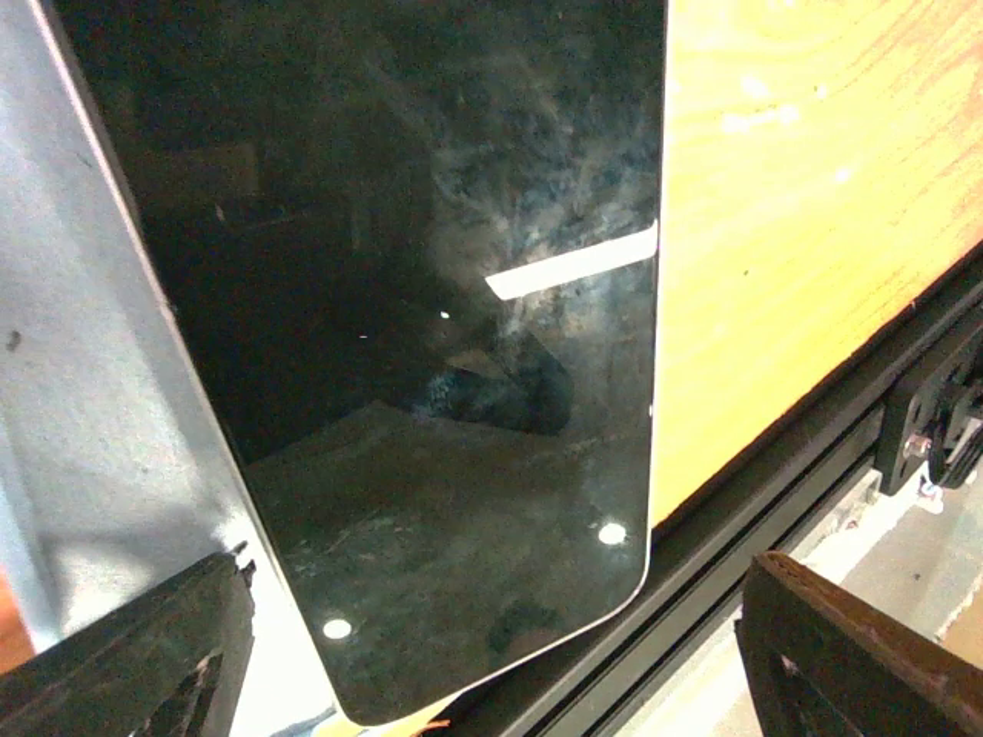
In its own frame, the gripper should go toward the pale blue phone case at x=92, y=430 by 5.5 cm left and 3.0 cm up.
